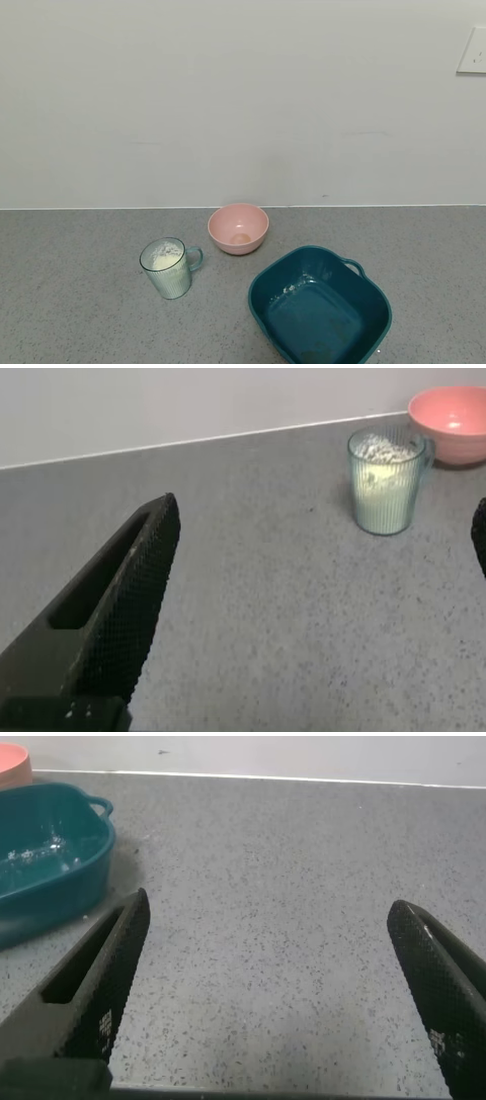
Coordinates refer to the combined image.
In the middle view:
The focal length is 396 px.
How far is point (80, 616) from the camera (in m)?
0.080
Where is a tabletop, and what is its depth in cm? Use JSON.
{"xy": [273, 589], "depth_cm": 43.6}
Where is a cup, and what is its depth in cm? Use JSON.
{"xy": [386, 479], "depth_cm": 41.4}
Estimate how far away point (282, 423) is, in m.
0.708
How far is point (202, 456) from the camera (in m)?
0.670
